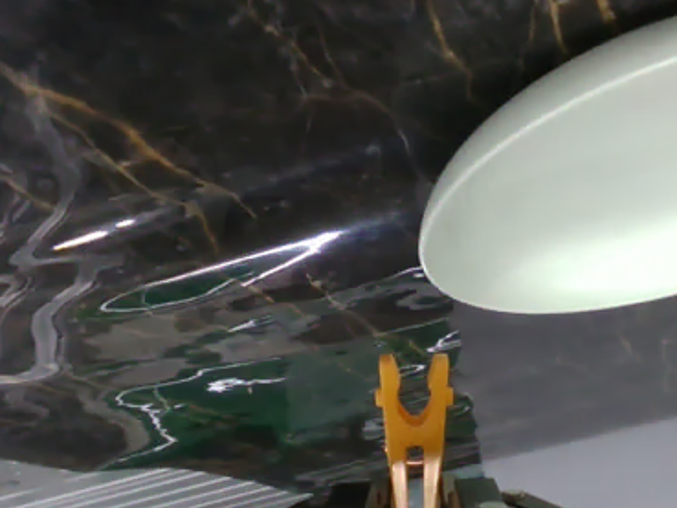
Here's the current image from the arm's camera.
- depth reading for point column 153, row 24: 8.9 inches
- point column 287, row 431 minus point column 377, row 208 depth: 11.6 inches
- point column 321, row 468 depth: 30.3 inches
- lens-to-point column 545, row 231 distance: 13.6 inches
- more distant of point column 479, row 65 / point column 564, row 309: point column 564, row 309
